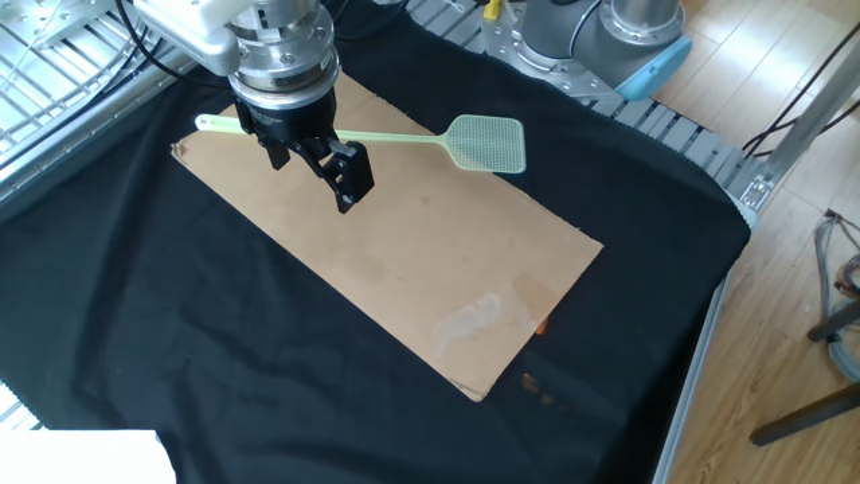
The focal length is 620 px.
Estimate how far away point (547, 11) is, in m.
0.926
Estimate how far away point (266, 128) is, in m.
0.527
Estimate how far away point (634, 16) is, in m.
0.802
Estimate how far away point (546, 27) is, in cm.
94.7
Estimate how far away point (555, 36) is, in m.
0.943
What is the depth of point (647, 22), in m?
0.802
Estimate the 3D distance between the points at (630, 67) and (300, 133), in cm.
53.7
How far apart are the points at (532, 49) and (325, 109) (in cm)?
57.2
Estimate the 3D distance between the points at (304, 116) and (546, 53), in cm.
58.8
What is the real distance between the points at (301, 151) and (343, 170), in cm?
4.5
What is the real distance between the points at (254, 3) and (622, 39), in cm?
57.1
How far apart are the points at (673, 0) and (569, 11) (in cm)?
17.2
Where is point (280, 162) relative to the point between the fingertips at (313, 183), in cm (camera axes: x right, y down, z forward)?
-3.6, -2.3, 0.5
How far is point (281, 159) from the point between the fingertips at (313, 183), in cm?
4.4
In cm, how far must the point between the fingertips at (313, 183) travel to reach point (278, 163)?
4.4
